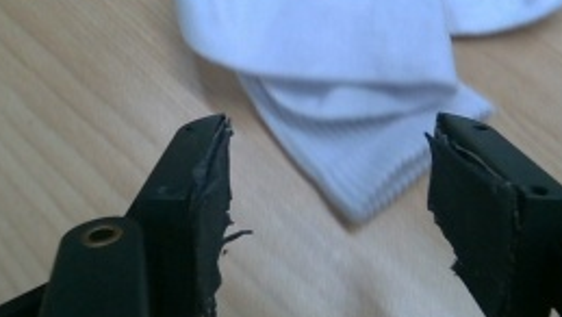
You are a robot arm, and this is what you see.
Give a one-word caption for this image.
Gripper

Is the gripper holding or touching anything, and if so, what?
The gripper does not appear to be holding anything.

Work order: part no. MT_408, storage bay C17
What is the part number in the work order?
MT_408

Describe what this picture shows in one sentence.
Two worn black gripper fingers are open above a wood-grain surface, with a folded white piece of fabric that has a ribbed edge lying beyond them.

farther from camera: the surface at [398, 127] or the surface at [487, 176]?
surface at [398, 127]

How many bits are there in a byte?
Eight bits

